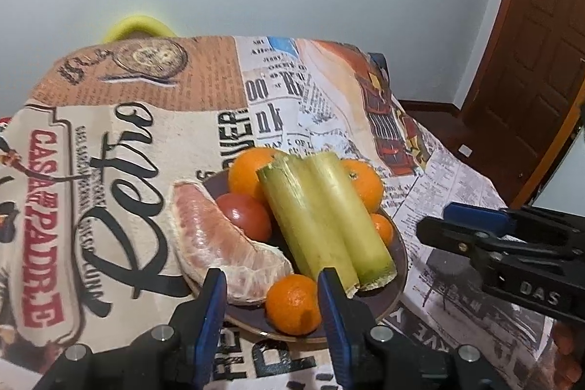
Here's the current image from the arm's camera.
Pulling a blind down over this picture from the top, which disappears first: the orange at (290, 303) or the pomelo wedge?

The pomelo wedge

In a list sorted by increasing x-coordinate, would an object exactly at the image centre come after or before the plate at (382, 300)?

Before

